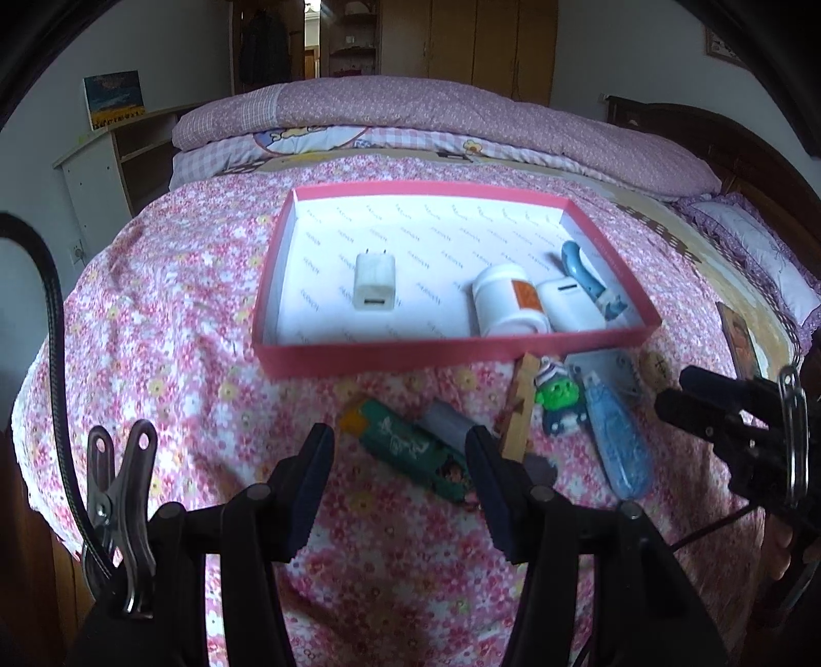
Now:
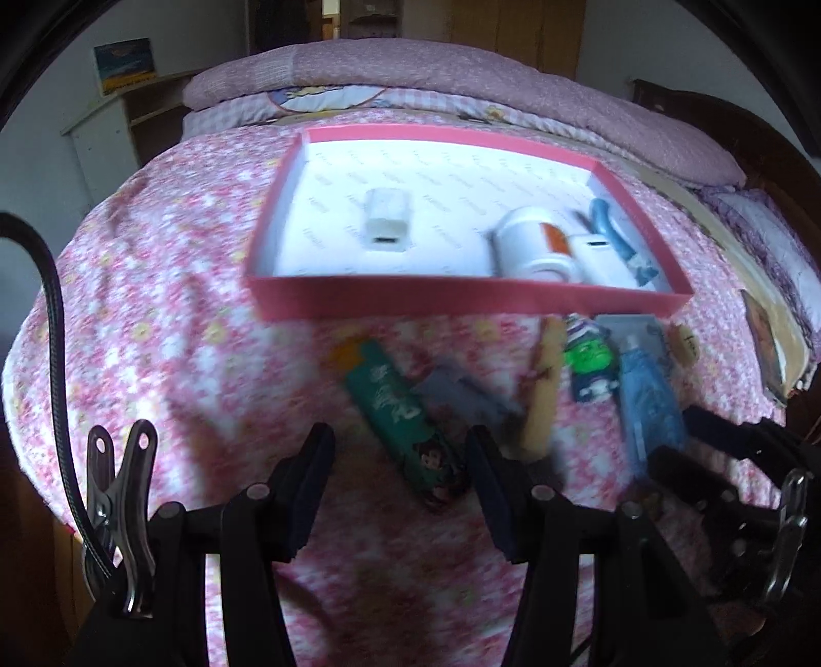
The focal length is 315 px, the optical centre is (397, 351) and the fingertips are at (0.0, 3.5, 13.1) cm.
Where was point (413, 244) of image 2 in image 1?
[400, 302]
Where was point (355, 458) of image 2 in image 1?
[361, 494]
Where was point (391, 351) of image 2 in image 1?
[385, 402]
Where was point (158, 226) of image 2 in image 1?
[163, 283]
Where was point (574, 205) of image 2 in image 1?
[548, 247]
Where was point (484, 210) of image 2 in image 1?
[462, 263]
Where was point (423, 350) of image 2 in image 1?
[413, 400]
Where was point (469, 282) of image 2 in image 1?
[449, 342]
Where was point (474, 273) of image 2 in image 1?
[454, 330]
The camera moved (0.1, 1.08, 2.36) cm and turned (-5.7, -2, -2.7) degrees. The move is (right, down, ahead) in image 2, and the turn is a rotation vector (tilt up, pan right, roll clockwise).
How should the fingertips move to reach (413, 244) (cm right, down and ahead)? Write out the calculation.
Match in image 1: (400, 302)
Lens distortion: too large to triangulate
Depth ~ 17.6 cm
Right of the camera ~ 1.0 cm
Down from the camera ~ -6.2 cm
Offset = (right, down, depth) - fingertips = (1.0, -6.2, 17.6) - (0.0, 3.5, 13.1) = (1.0, -9.7, 4.5) cm
Would closing now pinch that exact spot? no
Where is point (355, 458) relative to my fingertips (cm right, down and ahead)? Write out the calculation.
Match in image 1: (361, 494)
Lens distortion: too large to triangulate
Depth ~ 12.0 cm
Right of the camera ~ -1.7 cm
Down from the camera ~ 4.3 cm
Offset = (right, down, depth) - fingertips = (-1.7, 4.3, 12.0) - (0.0, 3.5, 13.1) = (-1.7, 0.8, -1.1) cm
Would closing now pinch that exact spot? yes
